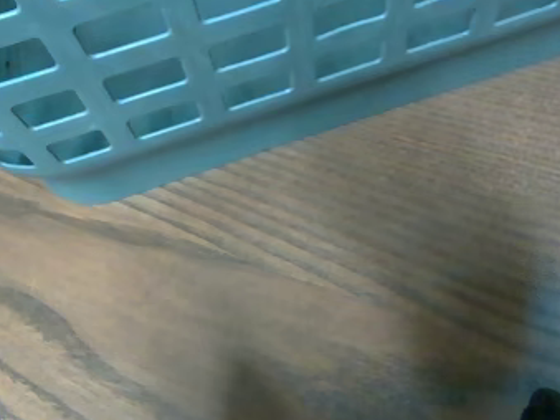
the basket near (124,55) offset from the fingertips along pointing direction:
9.8 centimetres
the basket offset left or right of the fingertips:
Left by 3.9 centimetres
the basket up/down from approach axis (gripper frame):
Up by 4.8 centimetres
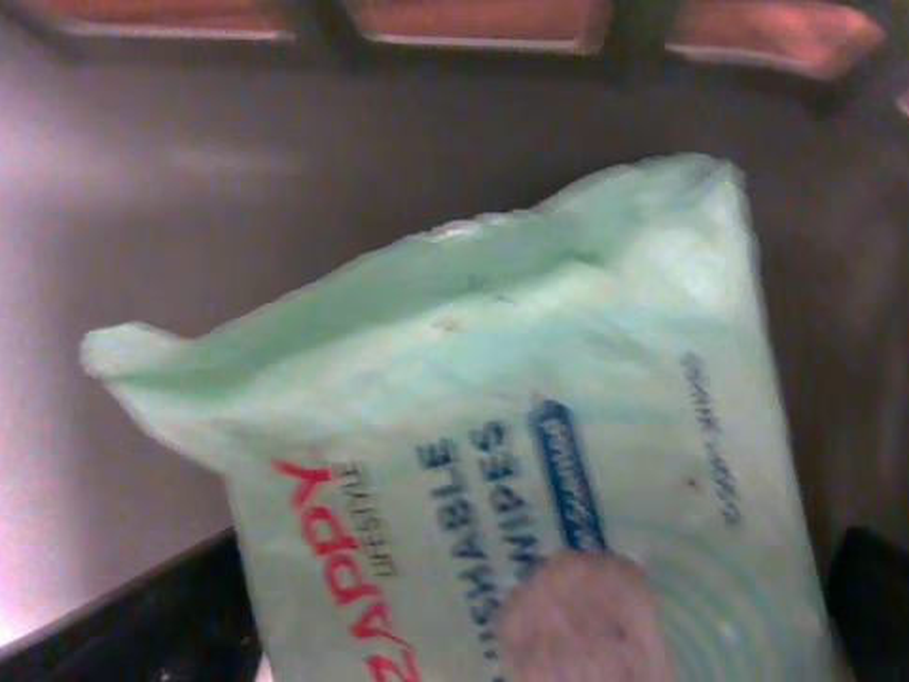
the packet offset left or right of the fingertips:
Left by 0.6 centimetres
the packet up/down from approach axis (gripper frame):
Up by 3.3 centimetres
